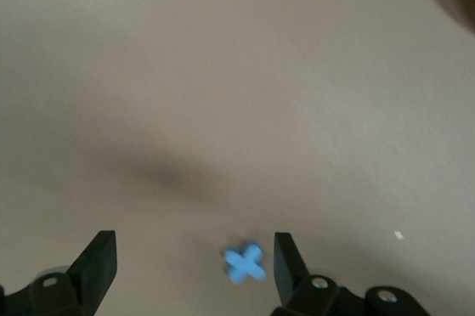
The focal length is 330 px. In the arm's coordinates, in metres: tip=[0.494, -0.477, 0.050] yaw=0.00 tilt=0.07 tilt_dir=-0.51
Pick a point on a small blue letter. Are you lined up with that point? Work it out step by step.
Small blue letter: at (245, 262)
Spot straight below the gripper: (194, 213)
Gap right in the image ≈ 0.033 m
Gap up in the image ≈ -0.033 m
Image right, in the arm's axes = (cos(yaw), sin(yaw)) = (cos(0.00), sin(0.00)) = (1.000, 0.000)
Image up, in the arm's axes = (-sin(yaw), cos(yaw)) = (0.000, 1.000)
Move = gap right · image right + gap up · image up = 0.033 · (1.000, 0.000) + (-0.033) · (0.000, 1.000) = (0.033, -0.033) m
New position = tip + move = (0.494, -0.477) + (0.033, -0.033) = (0.527, -0.510) m
Length of the move = √(0.033² + (-0.033)²) = 0.047 m
Lined up (within 0.02 m)? 0.047 ≥ 0.02, so no
